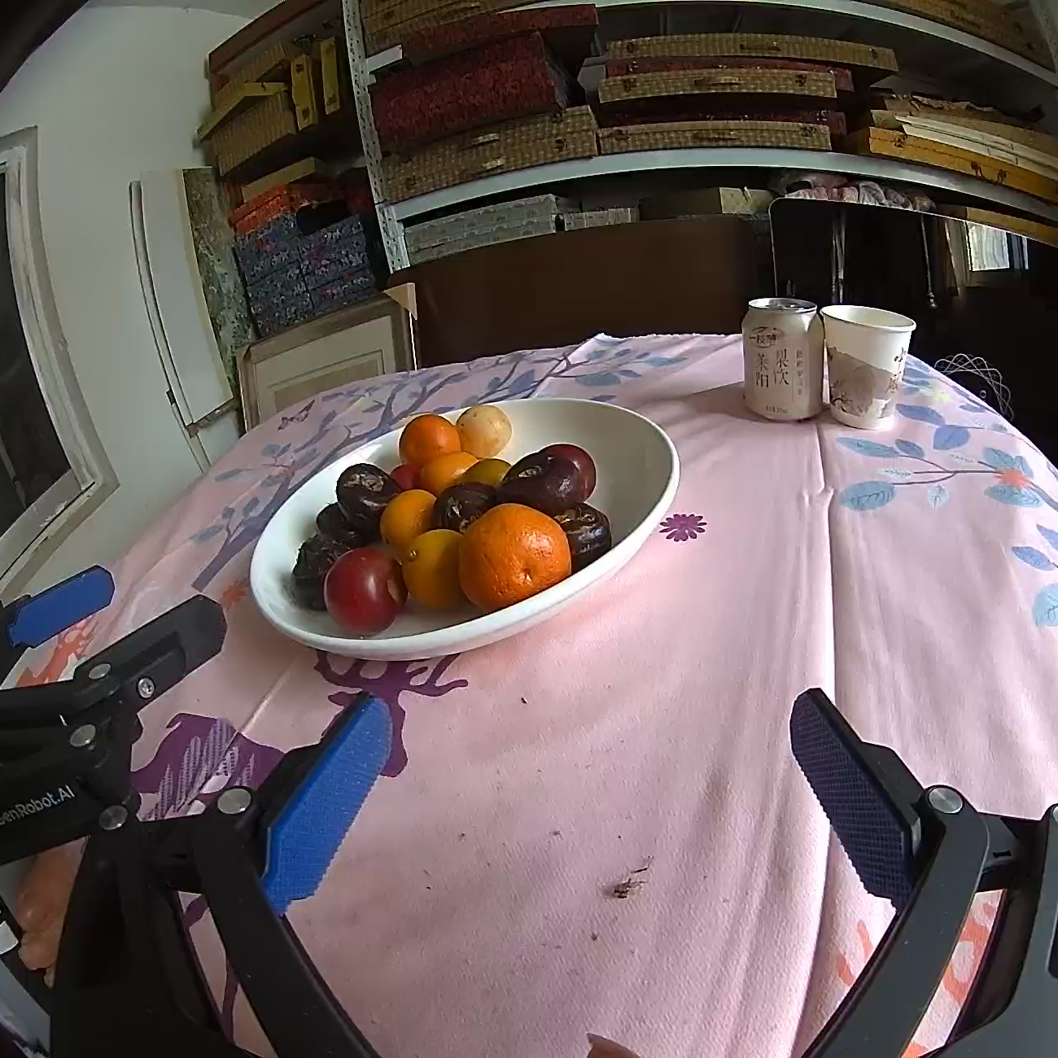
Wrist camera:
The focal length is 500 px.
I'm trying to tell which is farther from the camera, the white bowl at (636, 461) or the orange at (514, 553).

white bowl

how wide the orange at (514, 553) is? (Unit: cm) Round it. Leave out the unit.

5

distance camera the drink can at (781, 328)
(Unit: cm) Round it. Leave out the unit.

32

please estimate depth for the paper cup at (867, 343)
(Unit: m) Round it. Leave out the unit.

0.29

